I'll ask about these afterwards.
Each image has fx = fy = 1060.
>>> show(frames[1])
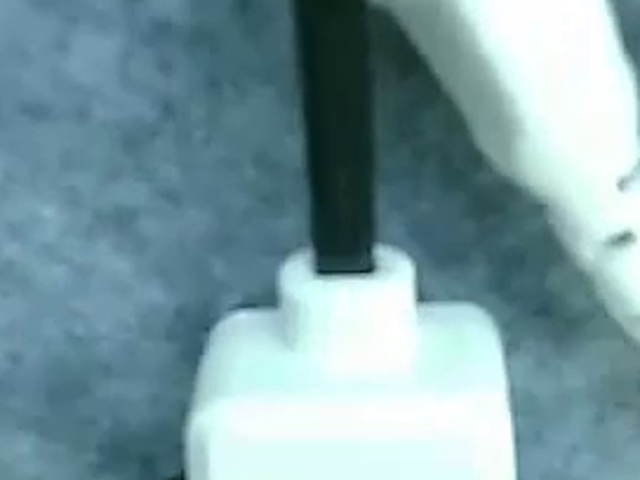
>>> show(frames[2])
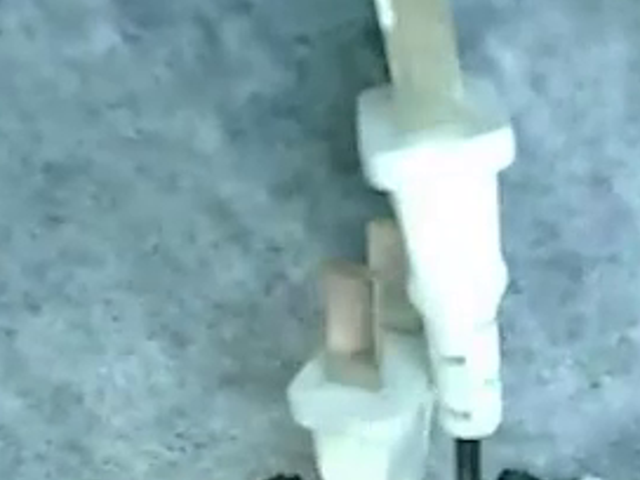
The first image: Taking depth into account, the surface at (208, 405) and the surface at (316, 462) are 1.0 cm apart.
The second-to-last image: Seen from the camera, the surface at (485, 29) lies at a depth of 7.3 cm.
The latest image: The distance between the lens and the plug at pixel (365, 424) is 11.7 cm.
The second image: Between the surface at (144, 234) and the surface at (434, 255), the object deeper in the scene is the surface at (144, 234).
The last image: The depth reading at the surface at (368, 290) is 12.8 cm.
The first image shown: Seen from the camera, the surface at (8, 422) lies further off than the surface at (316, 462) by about 2.4 cm.
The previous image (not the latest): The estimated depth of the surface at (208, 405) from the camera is 9.0 cm.
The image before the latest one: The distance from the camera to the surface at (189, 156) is 9.9 cm.
